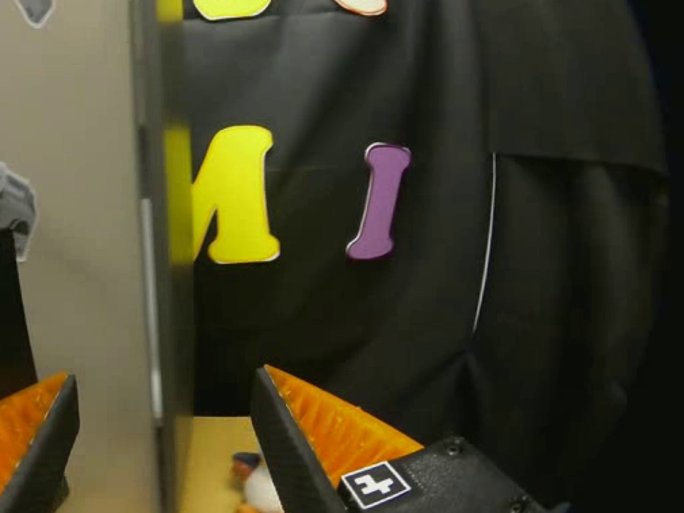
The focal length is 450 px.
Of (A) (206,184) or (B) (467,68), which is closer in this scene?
(A) (206,184)

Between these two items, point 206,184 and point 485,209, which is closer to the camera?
point 206,184

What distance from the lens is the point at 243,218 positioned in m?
0.795

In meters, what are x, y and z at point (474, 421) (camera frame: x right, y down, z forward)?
(0.443, 0.531, 1.147)

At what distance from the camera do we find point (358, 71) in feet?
2.817

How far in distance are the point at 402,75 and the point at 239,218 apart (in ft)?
1.742

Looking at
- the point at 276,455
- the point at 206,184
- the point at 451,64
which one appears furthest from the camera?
the point at 451,64

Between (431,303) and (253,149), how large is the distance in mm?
633

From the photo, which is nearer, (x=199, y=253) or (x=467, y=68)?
(x=199, y=253)

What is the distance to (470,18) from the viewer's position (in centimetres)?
99.3

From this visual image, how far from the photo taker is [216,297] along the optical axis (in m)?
0.833

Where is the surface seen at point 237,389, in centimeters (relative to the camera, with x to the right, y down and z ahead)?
(-22.1, 35.7, 95.6)

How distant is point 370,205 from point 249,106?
35.0 cm

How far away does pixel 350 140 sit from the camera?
0.878 meters

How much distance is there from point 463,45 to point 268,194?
2.325 feet

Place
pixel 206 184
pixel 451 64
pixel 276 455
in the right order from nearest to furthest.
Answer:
pixel 276 455 < pixel 206 184 < pixel 451 64

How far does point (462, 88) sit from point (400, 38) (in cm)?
21.8

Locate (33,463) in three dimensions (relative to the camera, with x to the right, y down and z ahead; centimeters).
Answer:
(-6.8, 6.4, 7.6)

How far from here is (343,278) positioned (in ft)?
3.168

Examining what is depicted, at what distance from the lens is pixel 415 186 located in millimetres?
991

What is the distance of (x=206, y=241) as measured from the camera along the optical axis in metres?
0.778

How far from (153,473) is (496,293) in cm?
97.9

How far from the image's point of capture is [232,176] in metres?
0.770
